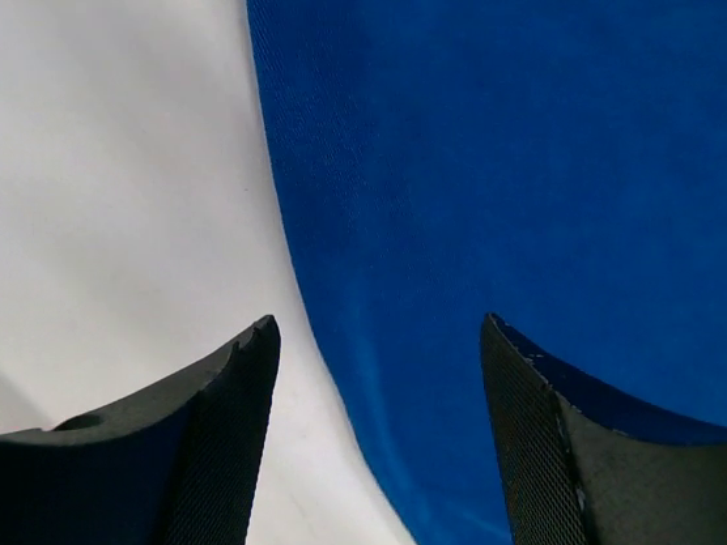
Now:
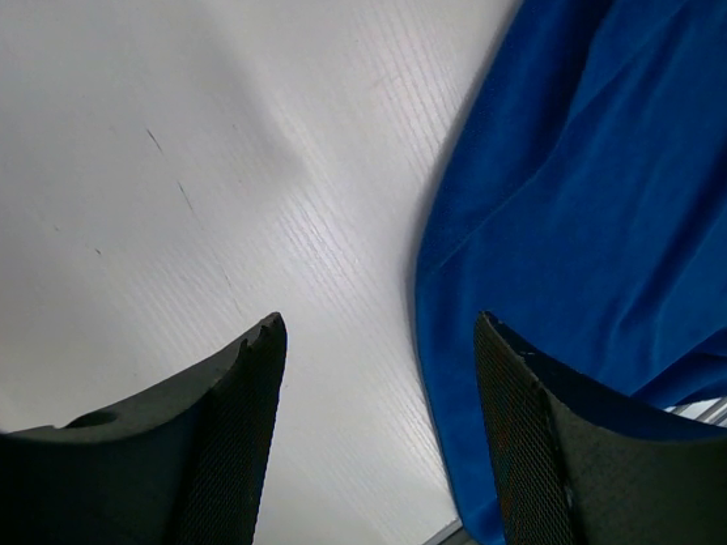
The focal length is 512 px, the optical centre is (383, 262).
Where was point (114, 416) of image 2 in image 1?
on the gripper
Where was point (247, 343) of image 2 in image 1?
on the gripper
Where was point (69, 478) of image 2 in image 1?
on the gripper
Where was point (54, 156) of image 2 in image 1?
hidden
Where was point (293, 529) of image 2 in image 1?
out of view
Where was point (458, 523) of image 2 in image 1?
out of view
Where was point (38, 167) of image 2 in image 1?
hidden
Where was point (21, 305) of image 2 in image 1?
hidden
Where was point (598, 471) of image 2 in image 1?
on the gripper
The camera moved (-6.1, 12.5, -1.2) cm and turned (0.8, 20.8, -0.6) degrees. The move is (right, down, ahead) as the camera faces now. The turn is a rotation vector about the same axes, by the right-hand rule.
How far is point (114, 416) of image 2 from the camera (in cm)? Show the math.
Same point in image 1: it moves with the camera, so can't triangulate
Depth by eye ≈ 7.8 cm
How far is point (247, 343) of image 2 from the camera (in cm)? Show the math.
Same point in image 1: it moves with the camera, so can't triangulate
Depth by eye ≈ 12.0 cm
